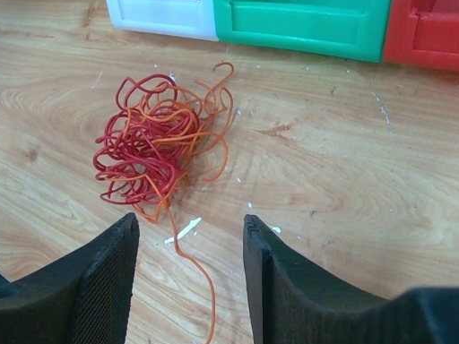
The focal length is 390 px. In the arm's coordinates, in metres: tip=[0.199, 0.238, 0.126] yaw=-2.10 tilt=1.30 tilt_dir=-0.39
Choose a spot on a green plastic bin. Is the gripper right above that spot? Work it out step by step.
Green plastic bin: at (307, 7)
Going straight down, the gripper lands at: (281, 270)
Error right in the image ≈ 0.043 m
Error up in the image ≈ 0.154 m
Image right, in the arm's axes = (cos(yaw), sin(yaw)) = (cos(-2.10), sin(-2.10)) = (-0.505, -0.863)
Image up, in the arm's axes = (-sin(yaw), cos(yaw)) = (0.863, -0.505)
Move = error right * image right + error up * image up = 0.043 * (-0.505, -0.863) + 0.154 * (0.863, -0.505) = (0.111, -0.115) m
Goal = tip + move = (0.199, 0.238) + (0.111, -0.115) = (0.310, 0.123) m
Length of the move = sqrt(0.111^2 + (-0.115)^2) = 0.160 m
Lined up (within 0.02 m)? 0.160 >= 0.02, so no
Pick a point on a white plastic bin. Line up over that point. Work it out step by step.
White plastic bin: at (167, 16)
Going straight down, the gripper lands at: (281, 270)
Error right in the image ≈ -0.068 m
Error up in the image ≈ 0.203 m
Image right, in the arm's axes = (cos(yaw), sin(yaw)) = (cos(-2.10), sin(-2.10)) = (-0.505, -0.863)
Image up, in the arm's axes = (-sin(yaw), cos(yaw)) = (0.863, -0.505)
Move = error right * image right + error up * image up = -0.068 * (-0.505, -0.863) + 0.203 * (0.863, -0.505) = (0.210, -0.044) m
Goal = tip + move = (0.199, 0.238) + (0.210, -0.044) = (0.409, 0.194) m
Length of the move = sqrt(0.210^2 + (-0.044)^2) = 0.215 m
Already lined up (within 0.02 m)? 0.215 >= 0.02, so no
